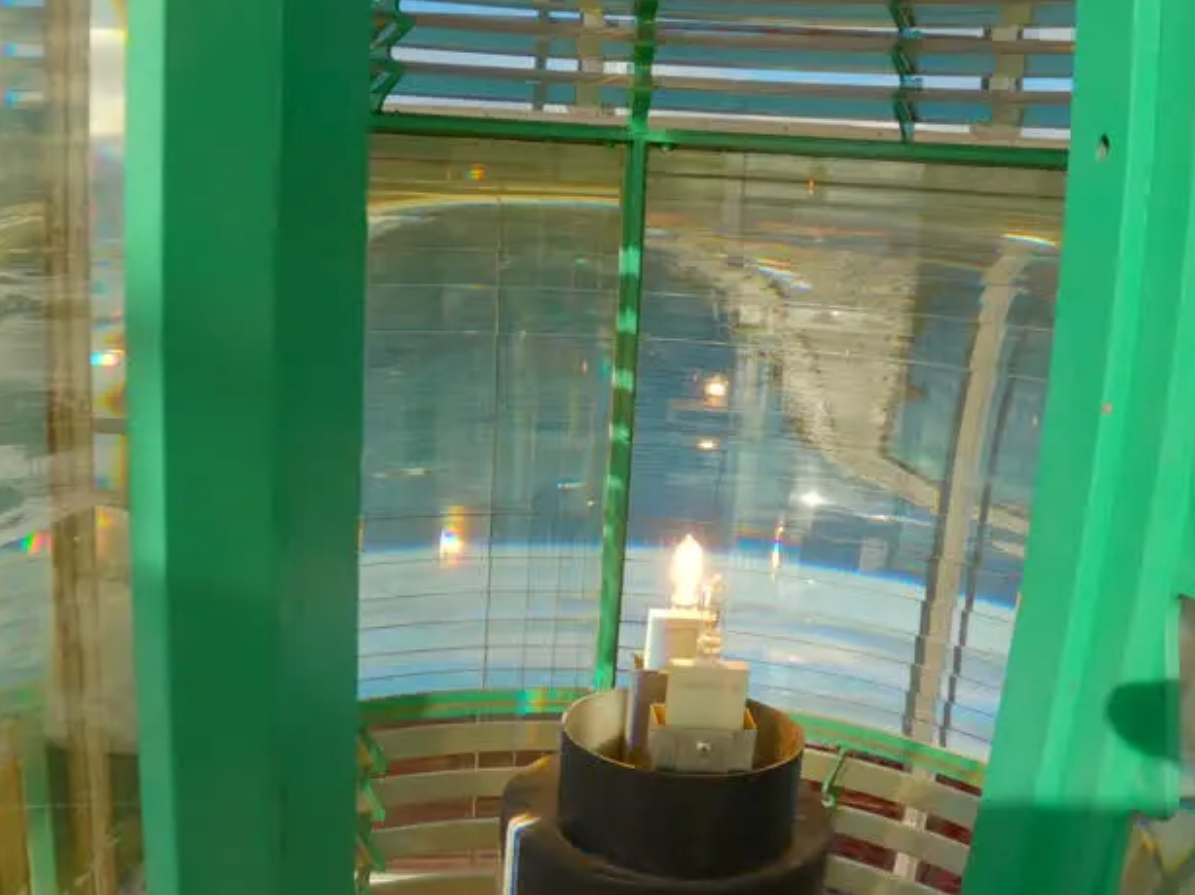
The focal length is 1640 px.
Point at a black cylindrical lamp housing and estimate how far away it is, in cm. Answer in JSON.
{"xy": [660, 870], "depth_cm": 107.9}
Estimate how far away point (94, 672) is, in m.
0.94
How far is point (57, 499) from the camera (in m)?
0.93
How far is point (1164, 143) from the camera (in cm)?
85.7
